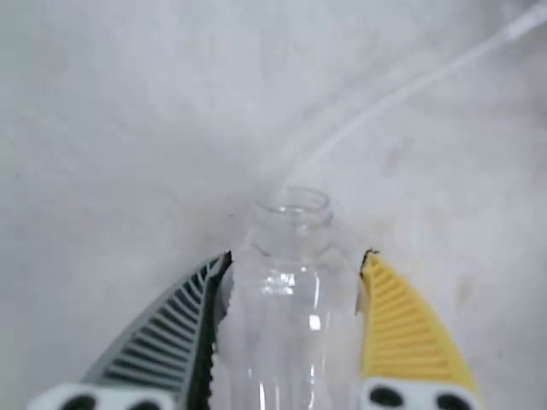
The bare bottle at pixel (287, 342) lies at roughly 0.138 metres from the camera.
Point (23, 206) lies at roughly 0.140 metres from the camera.
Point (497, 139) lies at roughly 0.128 metres from the camera.
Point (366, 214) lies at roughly 0.135 metres from the camera.
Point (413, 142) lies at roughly 0.129 metres from the camera.
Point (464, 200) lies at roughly 0.133 metres from the camera.
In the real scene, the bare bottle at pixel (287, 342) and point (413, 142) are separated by 0.082 metres, point to point.
